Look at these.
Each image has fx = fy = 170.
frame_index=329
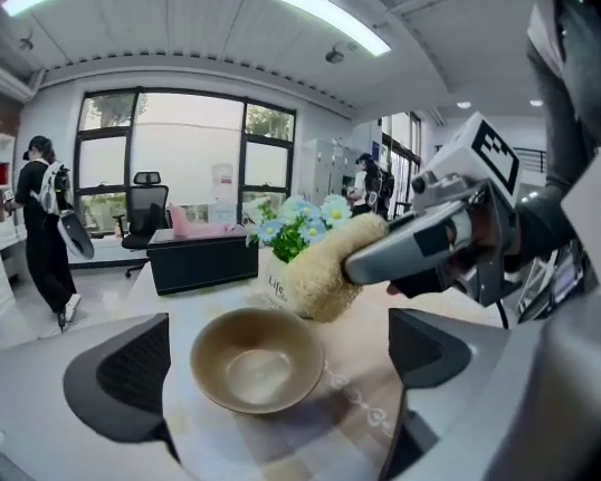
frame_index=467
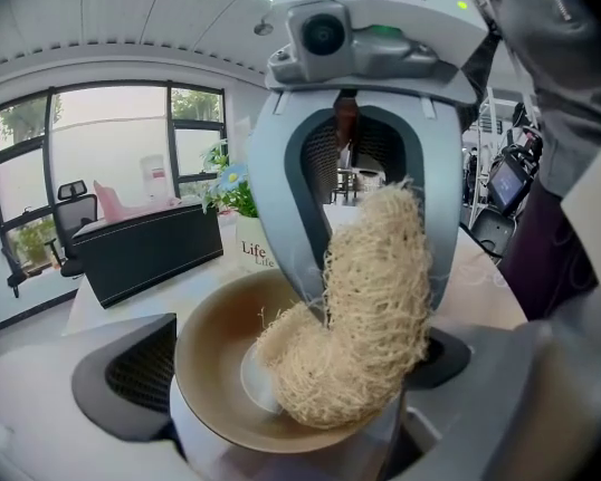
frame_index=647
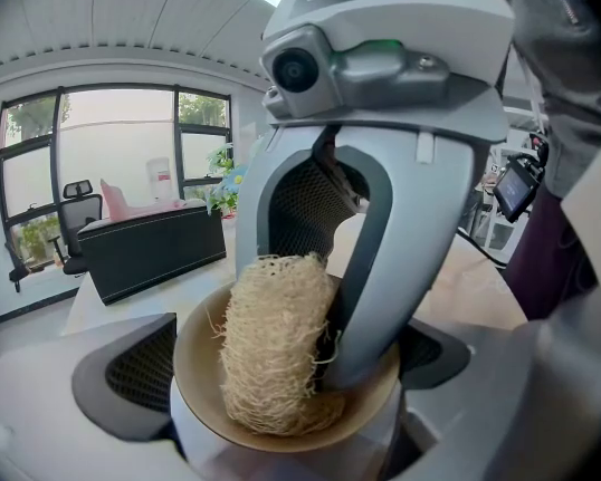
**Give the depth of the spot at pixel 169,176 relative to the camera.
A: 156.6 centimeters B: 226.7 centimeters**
A

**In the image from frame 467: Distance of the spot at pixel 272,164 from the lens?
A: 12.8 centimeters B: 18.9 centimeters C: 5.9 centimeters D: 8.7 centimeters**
D

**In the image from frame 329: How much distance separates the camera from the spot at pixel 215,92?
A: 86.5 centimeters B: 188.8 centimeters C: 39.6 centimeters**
B

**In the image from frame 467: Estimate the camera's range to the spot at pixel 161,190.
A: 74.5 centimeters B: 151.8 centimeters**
B

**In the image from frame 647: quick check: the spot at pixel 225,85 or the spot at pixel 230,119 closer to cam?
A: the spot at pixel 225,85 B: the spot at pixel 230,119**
A

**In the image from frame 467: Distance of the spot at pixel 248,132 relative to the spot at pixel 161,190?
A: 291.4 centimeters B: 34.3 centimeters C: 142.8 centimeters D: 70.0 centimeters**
C

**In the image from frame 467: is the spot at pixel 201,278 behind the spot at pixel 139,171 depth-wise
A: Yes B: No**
B

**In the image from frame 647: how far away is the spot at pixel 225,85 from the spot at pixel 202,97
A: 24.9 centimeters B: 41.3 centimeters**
B

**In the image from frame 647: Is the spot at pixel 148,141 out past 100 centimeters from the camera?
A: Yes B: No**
A

